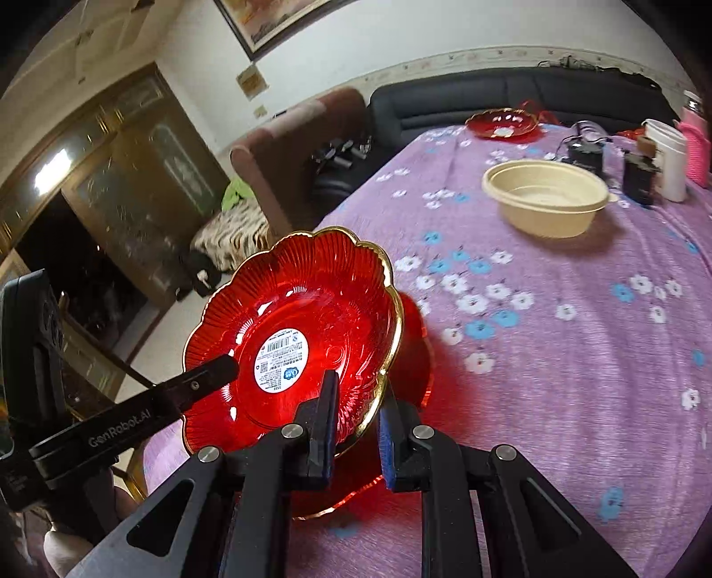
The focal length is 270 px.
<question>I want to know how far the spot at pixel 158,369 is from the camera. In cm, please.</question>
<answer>Depth: 179.2 cm.</answer>
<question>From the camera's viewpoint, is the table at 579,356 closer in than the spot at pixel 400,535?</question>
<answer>No.</answer>
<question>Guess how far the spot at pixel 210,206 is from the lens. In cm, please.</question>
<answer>274.5 cm or so.</answer>
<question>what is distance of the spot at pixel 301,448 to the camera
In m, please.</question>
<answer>Maybe 0.075 m.</answer>
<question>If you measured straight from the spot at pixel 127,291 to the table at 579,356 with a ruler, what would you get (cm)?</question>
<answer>They're about 404.9 cm apart.</answer>
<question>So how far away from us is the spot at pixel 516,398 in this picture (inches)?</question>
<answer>It's 6.0 in away.</answer>
